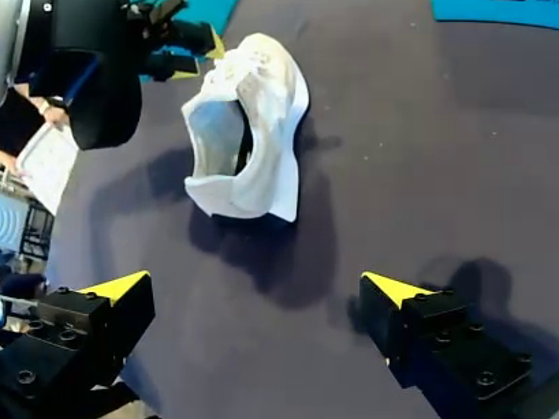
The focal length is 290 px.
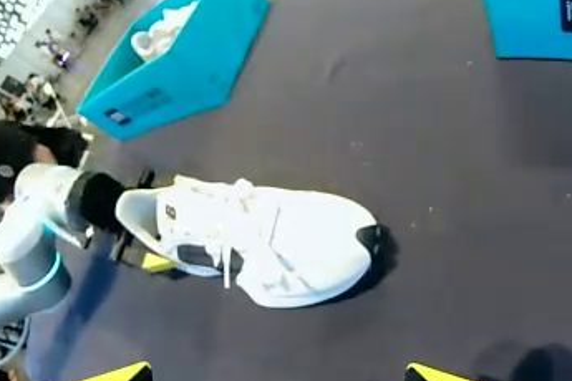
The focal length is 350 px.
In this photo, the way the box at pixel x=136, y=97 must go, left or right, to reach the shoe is right.
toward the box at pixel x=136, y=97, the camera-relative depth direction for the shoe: farther
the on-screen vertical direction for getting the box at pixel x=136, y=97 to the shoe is down
